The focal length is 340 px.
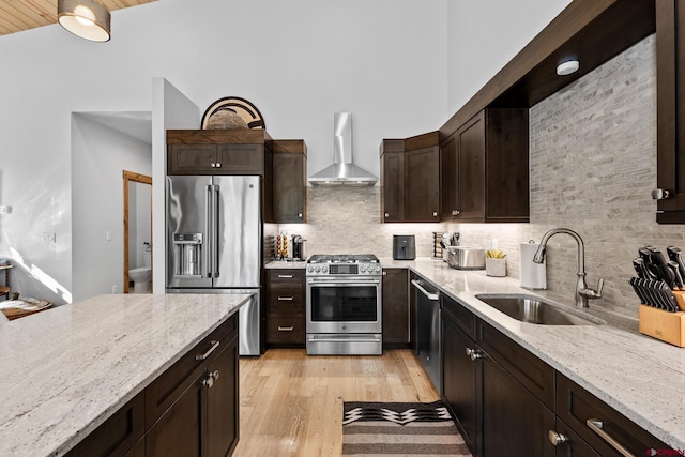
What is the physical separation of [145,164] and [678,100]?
23.3 ft

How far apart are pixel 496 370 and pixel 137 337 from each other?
5.03 feet

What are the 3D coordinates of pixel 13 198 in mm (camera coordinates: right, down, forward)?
(-4341, -395, 4527)

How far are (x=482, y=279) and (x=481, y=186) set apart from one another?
2.40ft

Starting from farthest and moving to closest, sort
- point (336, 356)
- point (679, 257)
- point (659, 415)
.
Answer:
1. point (336, 356)
2. point (679, 257)
3. point (659, 415)

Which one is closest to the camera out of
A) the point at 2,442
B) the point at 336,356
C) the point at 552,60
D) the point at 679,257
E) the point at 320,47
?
the point at 2,442

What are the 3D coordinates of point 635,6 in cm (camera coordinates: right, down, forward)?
(113, -86, 133)

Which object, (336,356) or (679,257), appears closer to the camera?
(679,257)

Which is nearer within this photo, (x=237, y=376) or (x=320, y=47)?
(x=237, y=376)

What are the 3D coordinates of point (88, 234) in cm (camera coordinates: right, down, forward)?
(-356, 9, 480)

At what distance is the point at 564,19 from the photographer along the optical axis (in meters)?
1.62

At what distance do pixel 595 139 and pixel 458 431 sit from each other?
1958 millimetres

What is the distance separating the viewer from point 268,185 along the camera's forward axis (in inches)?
152

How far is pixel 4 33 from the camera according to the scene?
4469 mm

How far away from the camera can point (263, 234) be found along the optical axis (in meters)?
3.64

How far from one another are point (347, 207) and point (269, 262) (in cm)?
121

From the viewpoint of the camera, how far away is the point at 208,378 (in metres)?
1.48

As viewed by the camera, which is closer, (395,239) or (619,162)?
(619,162)

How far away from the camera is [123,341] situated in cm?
121

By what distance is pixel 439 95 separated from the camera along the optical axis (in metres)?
4.40

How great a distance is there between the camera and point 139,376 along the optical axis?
929mm

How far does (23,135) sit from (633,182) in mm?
6325

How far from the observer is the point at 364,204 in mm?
4387
